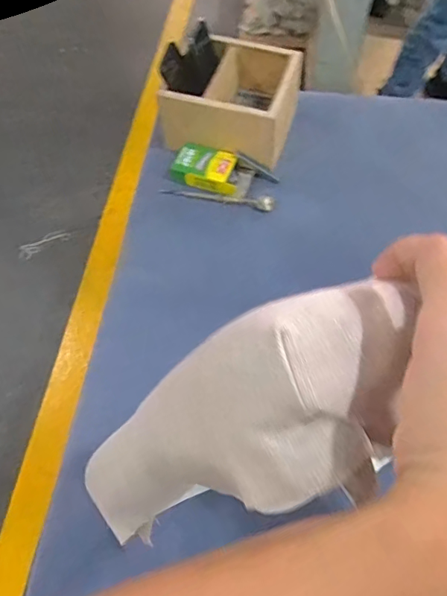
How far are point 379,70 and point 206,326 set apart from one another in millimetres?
1215

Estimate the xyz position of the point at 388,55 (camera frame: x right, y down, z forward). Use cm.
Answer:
(51.8, -76.1, 156.0)

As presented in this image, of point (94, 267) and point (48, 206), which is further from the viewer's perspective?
point (48, 206)

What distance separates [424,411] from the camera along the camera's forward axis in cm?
18.3

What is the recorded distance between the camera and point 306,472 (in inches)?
8.67

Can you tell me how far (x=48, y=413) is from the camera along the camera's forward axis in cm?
152.9

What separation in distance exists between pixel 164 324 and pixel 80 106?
5.557 ft

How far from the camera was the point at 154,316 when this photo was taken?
842 mm

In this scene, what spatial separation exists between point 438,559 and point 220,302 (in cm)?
73.6

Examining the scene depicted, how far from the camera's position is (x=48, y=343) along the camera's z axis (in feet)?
5.511

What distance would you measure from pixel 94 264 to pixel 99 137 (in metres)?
0.721

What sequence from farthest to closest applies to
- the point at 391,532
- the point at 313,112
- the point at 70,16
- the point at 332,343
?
the point at 70,16 → the point at 313,112 → the point at 332,343 → the point at 391,532

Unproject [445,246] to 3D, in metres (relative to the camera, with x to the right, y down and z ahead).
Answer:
(0.093, -0.022, 0.207)

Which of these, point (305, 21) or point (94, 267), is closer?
point (94, 267)

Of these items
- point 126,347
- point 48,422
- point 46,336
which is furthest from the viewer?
point 46,336

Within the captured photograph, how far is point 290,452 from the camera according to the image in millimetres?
222

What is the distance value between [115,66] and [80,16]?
0.281 m

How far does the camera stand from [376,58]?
160.2cm

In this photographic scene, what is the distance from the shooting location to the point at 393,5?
6.504 feet

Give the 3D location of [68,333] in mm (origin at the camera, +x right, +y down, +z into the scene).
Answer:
(-518, 118, 1653)

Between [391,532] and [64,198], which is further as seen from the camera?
[64,198]

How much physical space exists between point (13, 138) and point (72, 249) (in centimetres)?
54.7

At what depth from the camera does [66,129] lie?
2.101 metres
